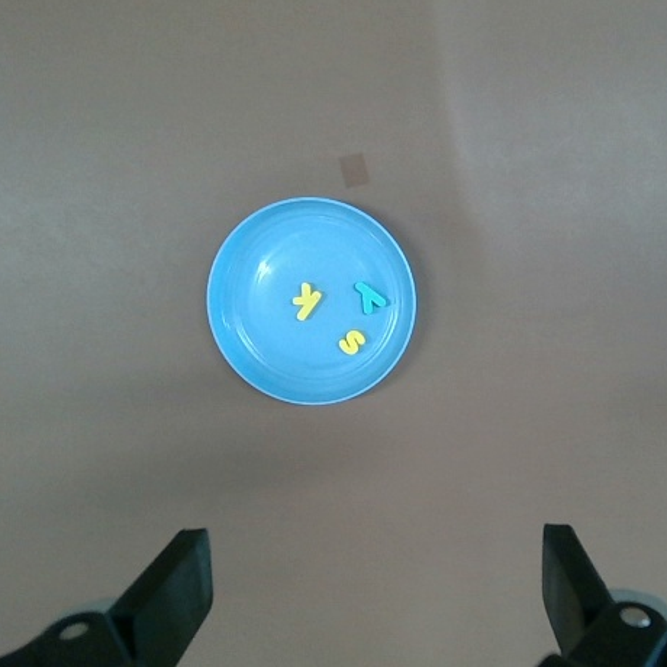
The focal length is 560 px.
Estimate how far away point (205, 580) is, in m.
0.146
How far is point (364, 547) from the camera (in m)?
0.590
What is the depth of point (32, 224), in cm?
54.2
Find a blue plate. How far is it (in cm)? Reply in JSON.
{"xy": [318, 242], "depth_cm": 54.3}
